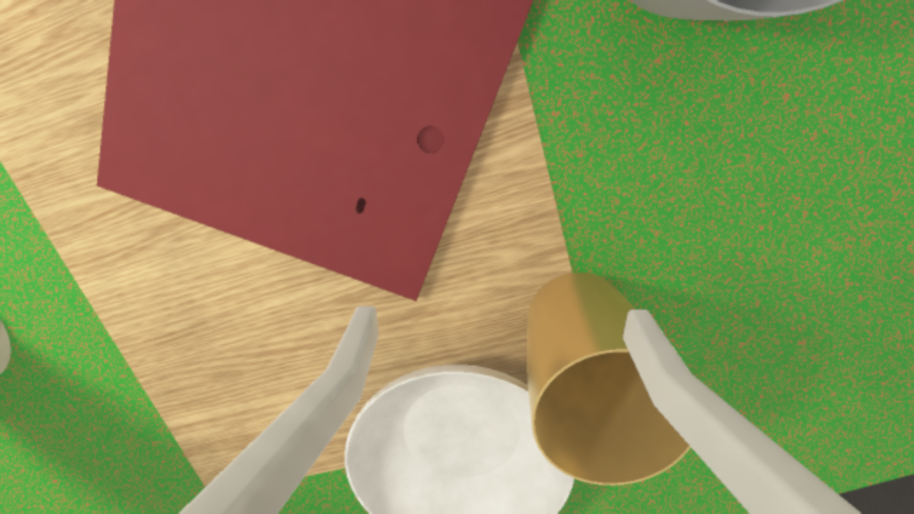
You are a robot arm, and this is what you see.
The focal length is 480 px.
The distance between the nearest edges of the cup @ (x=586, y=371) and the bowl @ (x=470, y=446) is 10 mm.
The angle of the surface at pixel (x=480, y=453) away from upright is 90°.
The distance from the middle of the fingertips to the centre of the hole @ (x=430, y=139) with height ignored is 49 mm.
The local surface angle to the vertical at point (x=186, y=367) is 90°.
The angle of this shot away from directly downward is 21°.
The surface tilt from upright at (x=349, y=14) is 90°.
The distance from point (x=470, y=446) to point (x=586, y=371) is 106 mm.
